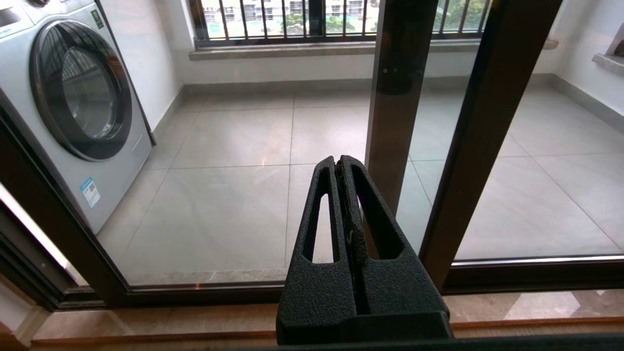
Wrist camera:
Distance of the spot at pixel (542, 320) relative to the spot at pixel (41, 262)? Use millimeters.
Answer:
~1497 millimeters.
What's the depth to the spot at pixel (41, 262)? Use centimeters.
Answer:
~92.6 centimeters.
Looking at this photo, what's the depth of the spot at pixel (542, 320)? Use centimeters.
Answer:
~91.3 centimeters.
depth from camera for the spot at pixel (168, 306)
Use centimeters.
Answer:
~98.1 centimeters.
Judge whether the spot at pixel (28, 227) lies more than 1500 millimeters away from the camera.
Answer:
No.
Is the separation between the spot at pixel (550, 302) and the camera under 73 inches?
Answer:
Yes.
